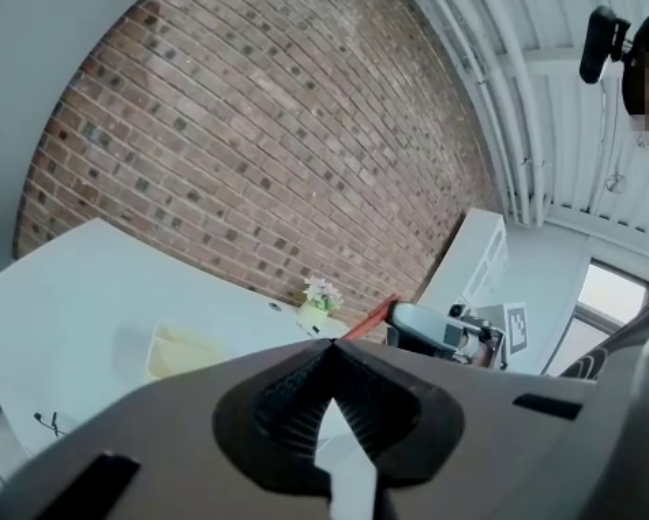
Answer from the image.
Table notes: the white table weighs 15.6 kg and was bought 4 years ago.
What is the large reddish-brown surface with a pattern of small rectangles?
It is a brick wall.
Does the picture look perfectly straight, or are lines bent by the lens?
The wide-angle lens makes straight lines look curved, especially on the wall.
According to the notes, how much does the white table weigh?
15.6 kg
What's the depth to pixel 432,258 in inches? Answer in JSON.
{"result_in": 55.5}
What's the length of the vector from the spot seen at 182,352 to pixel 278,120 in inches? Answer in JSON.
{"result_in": 29.1}
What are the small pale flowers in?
A light yellow-green pot
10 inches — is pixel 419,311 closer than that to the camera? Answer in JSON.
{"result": true}
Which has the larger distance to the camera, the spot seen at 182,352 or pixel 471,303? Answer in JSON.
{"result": "pixel 471,303"}
